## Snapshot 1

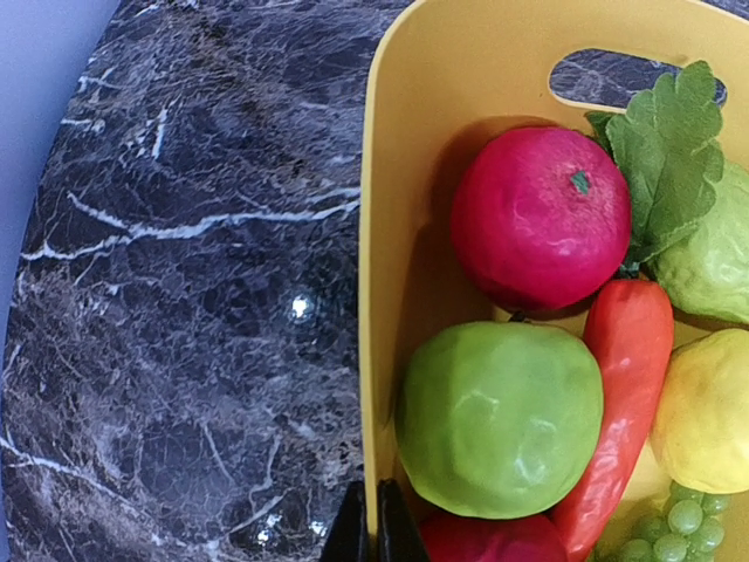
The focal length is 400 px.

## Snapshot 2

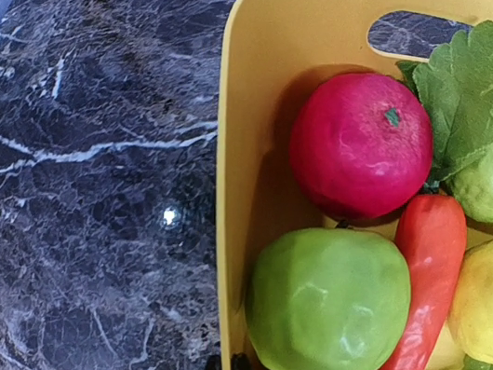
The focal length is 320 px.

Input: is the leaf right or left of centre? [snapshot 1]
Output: right
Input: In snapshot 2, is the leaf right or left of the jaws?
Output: right
